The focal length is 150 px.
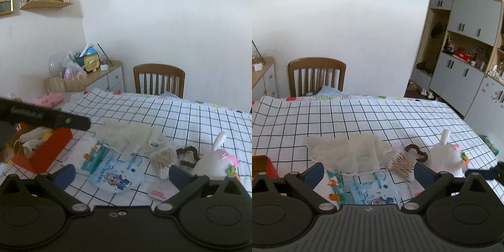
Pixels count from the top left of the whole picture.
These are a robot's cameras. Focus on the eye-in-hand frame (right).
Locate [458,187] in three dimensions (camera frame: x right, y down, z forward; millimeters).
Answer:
(54, 40, 79)

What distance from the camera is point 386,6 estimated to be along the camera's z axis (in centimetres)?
90.5

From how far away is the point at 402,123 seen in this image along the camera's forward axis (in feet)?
1.71

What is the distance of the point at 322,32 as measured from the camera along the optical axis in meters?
0.88

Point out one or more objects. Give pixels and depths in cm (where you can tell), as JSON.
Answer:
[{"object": "dark hair tie", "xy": [418, 152]}, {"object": "picture booklet", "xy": [336, 188], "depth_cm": 25.5}, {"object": "checked tablecloth", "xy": [351, 118], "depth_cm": 47.8}, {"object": "wooden chair", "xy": [317, 63], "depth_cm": 93.9}, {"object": "crumpled white gauze cloth", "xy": [349, 153], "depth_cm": 31.6}, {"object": "white plush toy", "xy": [447, 157], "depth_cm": 32.0}]

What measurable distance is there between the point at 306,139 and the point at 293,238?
372 millimetres

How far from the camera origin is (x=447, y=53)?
220.3cm

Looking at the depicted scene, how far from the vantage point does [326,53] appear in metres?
1.01

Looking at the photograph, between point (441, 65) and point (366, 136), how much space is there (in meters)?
2.59

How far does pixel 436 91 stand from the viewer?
8.535ft

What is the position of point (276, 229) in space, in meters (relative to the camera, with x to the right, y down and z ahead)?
(-0.038, 0.040, 0.034)

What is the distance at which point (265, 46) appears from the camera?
2.394 ft

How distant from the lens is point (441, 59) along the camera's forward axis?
2325 mm

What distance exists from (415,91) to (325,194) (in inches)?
112.90

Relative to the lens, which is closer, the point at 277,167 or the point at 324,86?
the point at 277,167

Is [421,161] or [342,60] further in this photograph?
[342,60]

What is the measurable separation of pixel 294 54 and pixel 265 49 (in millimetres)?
262

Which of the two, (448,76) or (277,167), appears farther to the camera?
(448,76)
